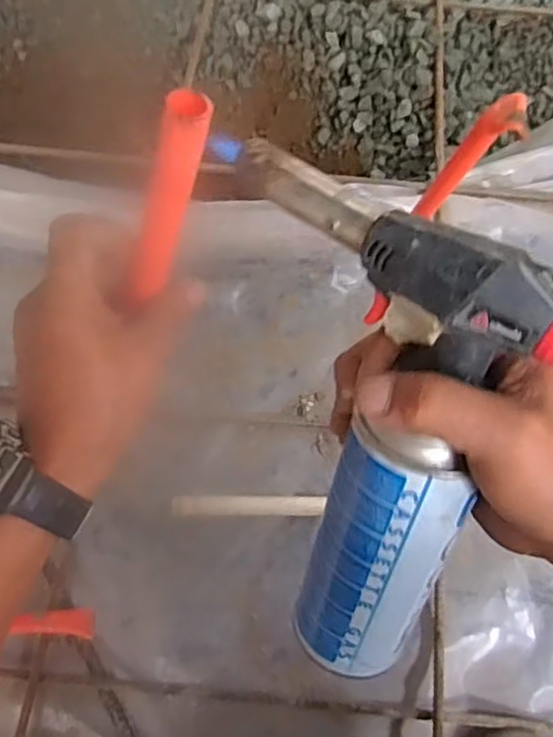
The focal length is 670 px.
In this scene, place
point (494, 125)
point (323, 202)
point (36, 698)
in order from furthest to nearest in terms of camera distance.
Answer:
1. point (36, 698)
2. point (494, 125)
3. point (323, 202)

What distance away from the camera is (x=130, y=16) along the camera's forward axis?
94.2cm

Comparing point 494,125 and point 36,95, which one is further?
point 36,95

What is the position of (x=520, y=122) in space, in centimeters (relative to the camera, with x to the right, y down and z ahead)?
(18.3, -18.4, 51.8)

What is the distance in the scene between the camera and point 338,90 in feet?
2.978

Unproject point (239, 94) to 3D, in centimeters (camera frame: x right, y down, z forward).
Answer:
(-5.1, -37.1, 92.1)

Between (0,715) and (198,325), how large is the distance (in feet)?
1.556

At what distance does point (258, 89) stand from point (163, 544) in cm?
61.1

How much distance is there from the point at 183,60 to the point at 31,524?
76.7 centimetres

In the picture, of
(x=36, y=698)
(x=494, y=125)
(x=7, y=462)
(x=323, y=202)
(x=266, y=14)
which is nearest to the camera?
(x=323, y=202)

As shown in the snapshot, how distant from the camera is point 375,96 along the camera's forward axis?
0.902 metres

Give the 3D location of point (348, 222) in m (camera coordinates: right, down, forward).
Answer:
(0.029, -0.060, 0.281)

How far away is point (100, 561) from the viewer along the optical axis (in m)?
0.711

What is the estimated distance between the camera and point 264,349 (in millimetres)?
808

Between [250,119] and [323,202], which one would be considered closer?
[323,202]

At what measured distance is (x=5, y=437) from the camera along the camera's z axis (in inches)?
12.97

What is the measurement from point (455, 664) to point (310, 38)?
791 millimetres

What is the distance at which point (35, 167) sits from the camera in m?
0.880

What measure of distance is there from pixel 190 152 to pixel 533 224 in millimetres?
626

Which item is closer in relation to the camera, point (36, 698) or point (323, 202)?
point (323, 202)

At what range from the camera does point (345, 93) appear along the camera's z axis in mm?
907

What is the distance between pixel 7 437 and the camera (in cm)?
33.1

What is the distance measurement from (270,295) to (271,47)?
357 millimetres
